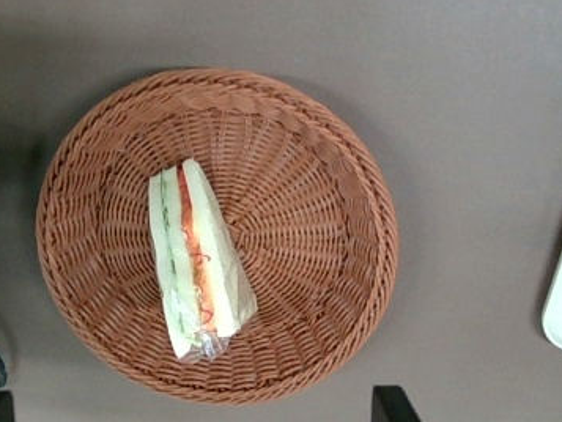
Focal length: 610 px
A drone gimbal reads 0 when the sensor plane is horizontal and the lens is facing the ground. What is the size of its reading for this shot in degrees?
20 deg
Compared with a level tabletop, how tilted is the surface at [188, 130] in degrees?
2 deg
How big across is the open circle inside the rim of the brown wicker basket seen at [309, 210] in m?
0.275m
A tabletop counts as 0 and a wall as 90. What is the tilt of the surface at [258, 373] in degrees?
52 deg
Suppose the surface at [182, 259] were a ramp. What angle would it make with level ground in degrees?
39 deg
